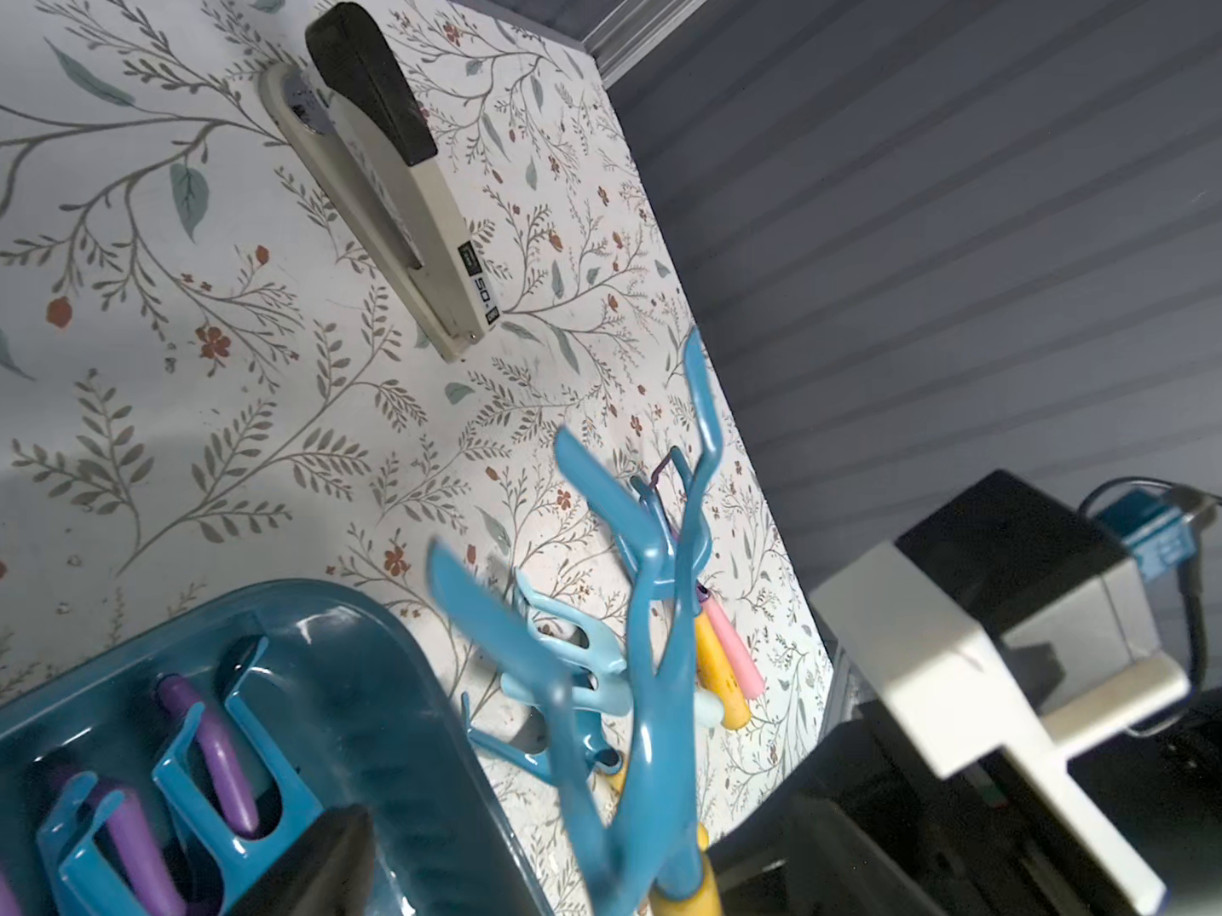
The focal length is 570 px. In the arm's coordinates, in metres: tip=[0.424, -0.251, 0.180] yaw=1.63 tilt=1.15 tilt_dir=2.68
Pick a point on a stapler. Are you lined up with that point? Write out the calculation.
Stapler: pixel (392, 192)
Going straight down, the gripper lands at: (230, 815)
Gap right in the image ≈ 0.005 m
Gap up in the image ≈ 0.256 m
Image right, in the arm's axes = (cos(yaw), sin(yaw)) = (cos(1.63), sin(1.63)) = (-0.059, 0.998)
Image up, in the arm's axes = (-sin(yaw), cos(yaw)) = (-0.998, -0.059)
Move = gap right × image right + gap up × image up = 0.005 × (-0.059, 0.998) + 0.256 × (-0.998, -0.059) = (-0.256, -0.010) m
New position = tip + move = (0.424, -0.251) + (-0.256, -0.010) = (0.168, -0.261) m
Distance to move = √((-0.256)² + (-0.010)²) = 0.256 m
Lined up (within 0.02 m)? 0.256 ≥ 0.02, so no
